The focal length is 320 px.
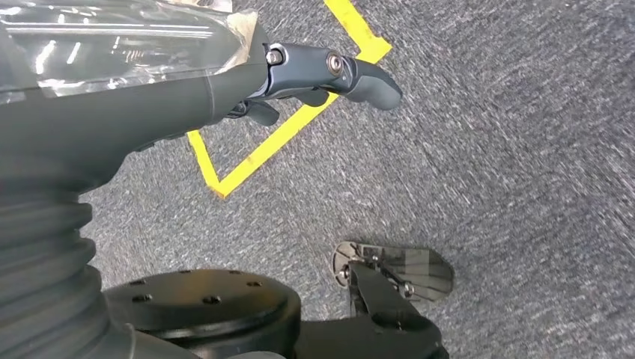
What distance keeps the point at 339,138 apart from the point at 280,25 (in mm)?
290

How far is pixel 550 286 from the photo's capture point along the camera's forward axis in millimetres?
461

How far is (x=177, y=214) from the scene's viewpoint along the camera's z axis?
31.23 inches

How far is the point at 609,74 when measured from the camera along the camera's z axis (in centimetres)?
44.3

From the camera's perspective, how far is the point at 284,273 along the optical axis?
656 millimetres

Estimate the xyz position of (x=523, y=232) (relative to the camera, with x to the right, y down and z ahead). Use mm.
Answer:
(307, 82, 479)

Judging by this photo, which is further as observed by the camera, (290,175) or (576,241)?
(290,175)

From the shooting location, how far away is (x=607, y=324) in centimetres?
43.3

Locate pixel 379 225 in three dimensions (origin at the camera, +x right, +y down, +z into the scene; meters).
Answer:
(0.109, 0.086, 0.575)

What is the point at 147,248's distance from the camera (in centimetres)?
83.4

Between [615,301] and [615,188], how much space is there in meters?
0.152

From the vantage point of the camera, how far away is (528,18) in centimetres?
48.9

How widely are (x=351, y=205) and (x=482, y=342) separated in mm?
299

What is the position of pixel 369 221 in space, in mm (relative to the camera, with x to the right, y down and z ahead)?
(93, 79, 583)

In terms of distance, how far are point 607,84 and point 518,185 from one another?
6.94 inches

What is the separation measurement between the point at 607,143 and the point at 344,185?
39.2 cm

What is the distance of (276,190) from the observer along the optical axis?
67.1cm

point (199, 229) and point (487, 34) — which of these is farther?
point (199, 229)

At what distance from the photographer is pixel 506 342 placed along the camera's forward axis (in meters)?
0.480

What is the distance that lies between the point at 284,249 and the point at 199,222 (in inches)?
9.42
